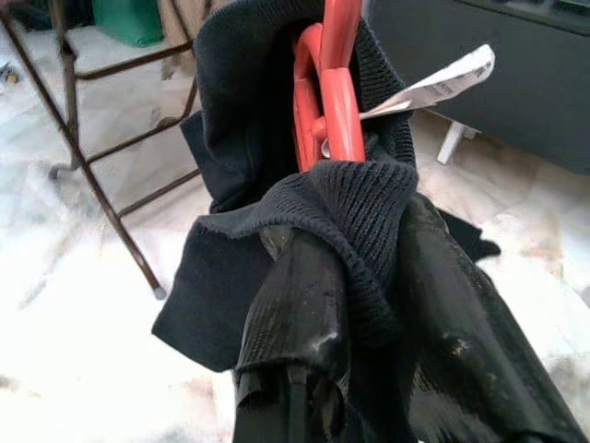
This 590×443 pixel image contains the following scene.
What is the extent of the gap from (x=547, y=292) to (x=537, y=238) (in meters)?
0.20

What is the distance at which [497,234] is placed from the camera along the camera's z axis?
1132 mm

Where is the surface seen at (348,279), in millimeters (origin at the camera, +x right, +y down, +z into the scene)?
(9, 10, 62)

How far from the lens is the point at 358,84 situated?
9.9 centimetres

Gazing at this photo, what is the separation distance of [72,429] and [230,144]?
773 mm

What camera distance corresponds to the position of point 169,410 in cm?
72.4

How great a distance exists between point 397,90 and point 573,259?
1279 mm

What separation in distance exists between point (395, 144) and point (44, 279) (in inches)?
39.98

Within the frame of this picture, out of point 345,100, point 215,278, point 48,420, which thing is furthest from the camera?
point 48,420

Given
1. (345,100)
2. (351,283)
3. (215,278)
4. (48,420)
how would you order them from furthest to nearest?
(48,420) > (215,278) > (345,100) > (351,283)

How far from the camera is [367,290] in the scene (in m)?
0.06

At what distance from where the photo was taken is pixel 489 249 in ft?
3.51

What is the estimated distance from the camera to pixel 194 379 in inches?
30.20

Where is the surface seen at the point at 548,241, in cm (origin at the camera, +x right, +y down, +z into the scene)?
(77.2, 6.9, 113.4)

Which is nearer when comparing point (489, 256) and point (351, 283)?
point (351, 283)

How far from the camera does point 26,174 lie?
111.3 centimetres

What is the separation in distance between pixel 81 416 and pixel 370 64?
33.14 inches

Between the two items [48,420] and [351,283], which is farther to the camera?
[48,420]

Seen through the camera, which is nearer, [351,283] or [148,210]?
[351,283]

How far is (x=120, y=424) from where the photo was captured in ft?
2.30

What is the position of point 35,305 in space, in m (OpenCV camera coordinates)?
(-0.576, 0.195, 0.845)

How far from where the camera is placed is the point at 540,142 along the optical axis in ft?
3.39
